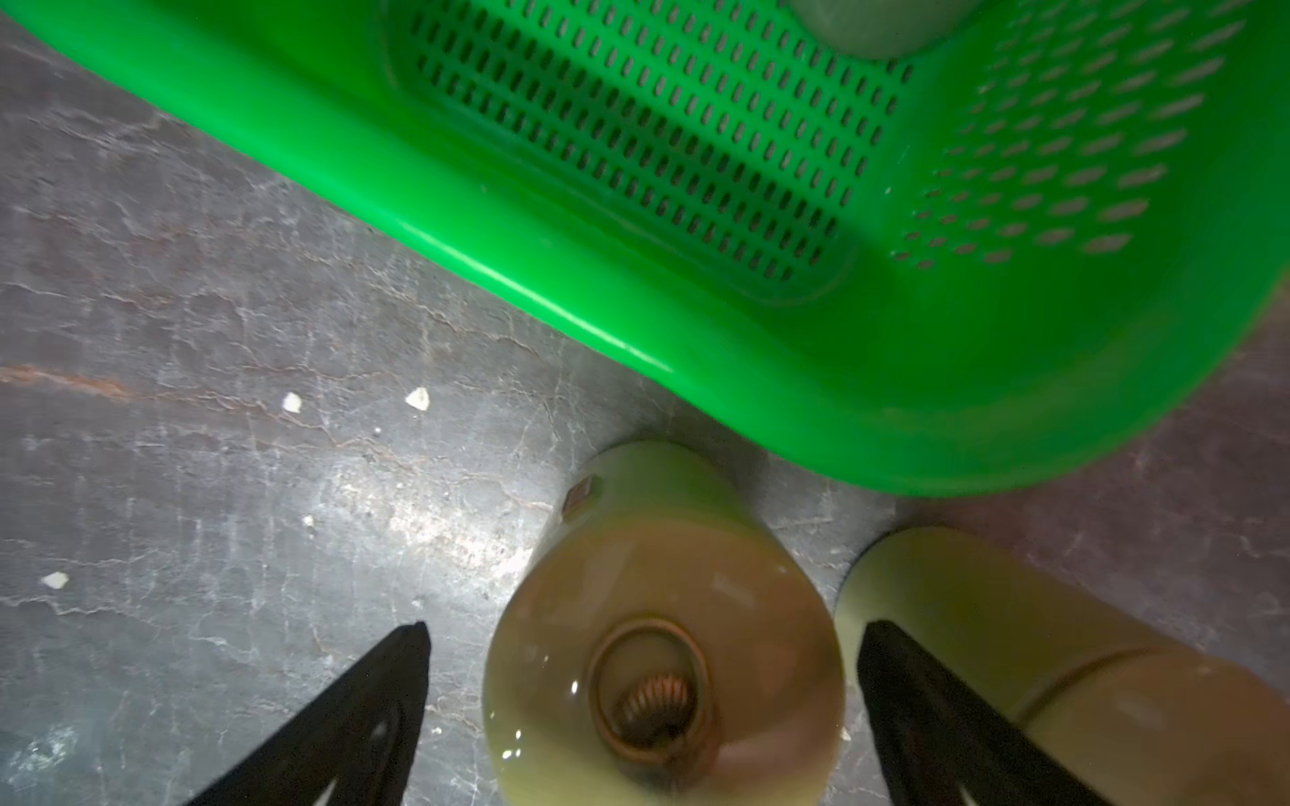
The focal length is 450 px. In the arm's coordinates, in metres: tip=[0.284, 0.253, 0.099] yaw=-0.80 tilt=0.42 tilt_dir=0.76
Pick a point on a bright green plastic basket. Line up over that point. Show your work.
Bright green plastic basket: at (934, 261)
Going straight down, the gripper lands at: (639, 654)
Gap right in the image ≈ 0.091 m
Gap up in the image ≈ 0.088 m
Image right, in the arm's axes = (cos(yaw), sin(yaw)) = (cos(-0.80), sin(-0.80)) = (0.697, -0.717)
Image up, in the arm's axes = (-sin(yaw), cos(yaw)) = (0.717, 0.697)
Move = gap right * image right + gap up * image up = 0.091 * (0.697, -0.717) + 0.088 * (0.717, 0.697) = (0.127, -0.004) m
Target = tip + move = (0.284, 0.253) + (0.127, -0.004) = (0.411, 0.249) m
Length of the move = sqrt(0.127^2 + (-0.004)^2) = 0.127 m
Lined up before the move (within 0.02 m)? 0.127 >= 0.02, so no
